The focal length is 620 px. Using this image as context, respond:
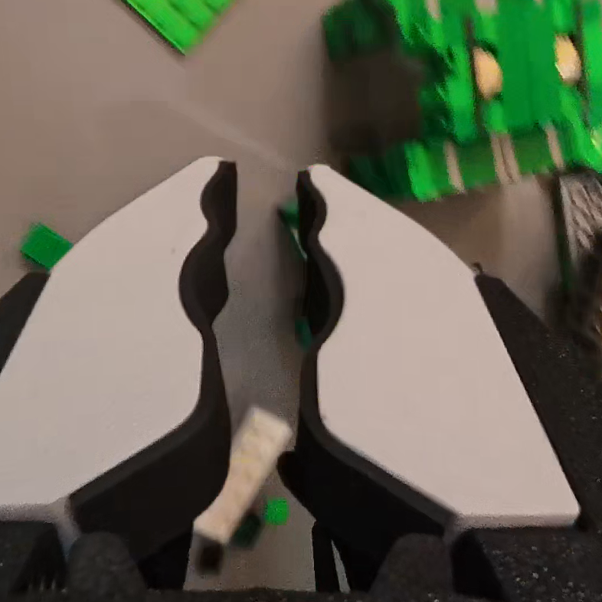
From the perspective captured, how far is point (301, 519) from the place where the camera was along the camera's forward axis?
0.255 meters

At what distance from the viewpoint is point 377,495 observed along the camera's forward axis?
7.1 centimetres

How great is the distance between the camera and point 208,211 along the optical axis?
0.108 meters

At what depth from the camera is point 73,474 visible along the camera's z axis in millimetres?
68

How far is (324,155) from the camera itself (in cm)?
22.2

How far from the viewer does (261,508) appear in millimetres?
247

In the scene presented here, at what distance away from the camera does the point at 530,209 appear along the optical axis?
0.256m
